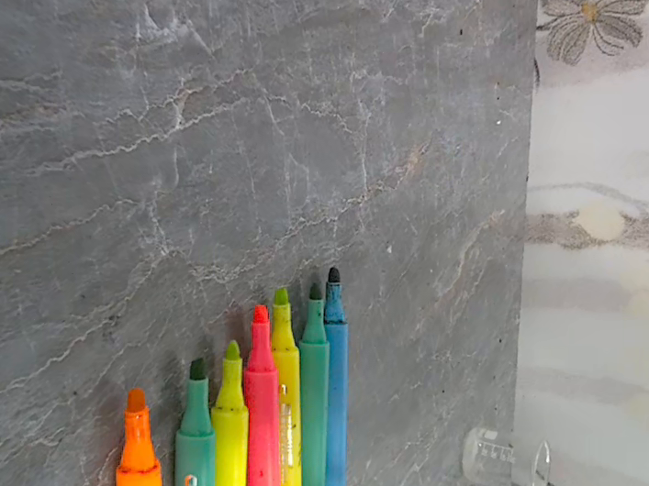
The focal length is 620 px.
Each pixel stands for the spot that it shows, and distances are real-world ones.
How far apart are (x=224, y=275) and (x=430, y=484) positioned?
27.5 centimetres

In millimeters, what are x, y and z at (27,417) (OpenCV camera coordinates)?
(-89, 49, 184)

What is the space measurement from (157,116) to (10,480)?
4.67 inches

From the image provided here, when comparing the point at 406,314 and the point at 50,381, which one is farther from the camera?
the point at 406,314

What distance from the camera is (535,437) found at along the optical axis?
70.5 centimetres

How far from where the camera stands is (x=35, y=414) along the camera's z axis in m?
0.186

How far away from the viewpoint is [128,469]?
0.208 m

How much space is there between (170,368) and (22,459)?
0.060 m

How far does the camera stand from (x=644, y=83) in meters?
0.617

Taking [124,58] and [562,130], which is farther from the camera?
[562,130]

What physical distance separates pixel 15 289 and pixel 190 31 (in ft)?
0.351

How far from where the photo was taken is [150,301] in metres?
0.221

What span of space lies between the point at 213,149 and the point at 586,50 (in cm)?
53.5

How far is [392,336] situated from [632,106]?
405 mm

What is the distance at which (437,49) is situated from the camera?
0.405m

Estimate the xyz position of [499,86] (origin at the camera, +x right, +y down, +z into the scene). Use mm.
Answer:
(143, -119, 506)

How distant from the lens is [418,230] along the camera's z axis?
399 millimetres

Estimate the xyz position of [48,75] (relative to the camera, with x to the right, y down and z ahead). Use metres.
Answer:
(-0.082, -0.046, 0.182)

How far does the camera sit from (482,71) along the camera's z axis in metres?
0.474

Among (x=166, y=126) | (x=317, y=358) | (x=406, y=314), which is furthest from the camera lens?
(x=406, y=314)

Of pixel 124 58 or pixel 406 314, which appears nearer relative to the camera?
pixel 124 58

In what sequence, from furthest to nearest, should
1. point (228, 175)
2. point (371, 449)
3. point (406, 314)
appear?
point (406, 314) → point (371, 449) → point (228, 175)

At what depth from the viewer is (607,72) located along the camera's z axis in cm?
63.6
